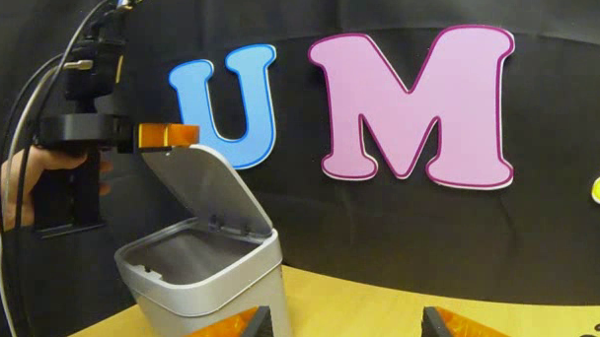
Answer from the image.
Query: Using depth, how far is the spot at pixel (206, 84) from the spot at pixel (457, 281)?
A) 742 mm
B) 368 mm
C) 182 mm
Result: A
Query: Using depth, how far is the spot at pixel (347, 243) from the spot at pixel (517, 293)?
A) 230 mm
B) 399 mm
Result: B
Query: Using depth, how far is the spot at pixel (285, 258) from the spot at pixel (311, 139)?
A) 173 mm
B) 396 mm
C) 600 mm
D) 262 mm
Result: B
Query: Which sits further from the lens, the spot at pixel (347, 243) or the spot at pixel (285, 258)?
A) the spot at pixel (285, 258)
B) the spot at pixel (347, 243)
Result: A
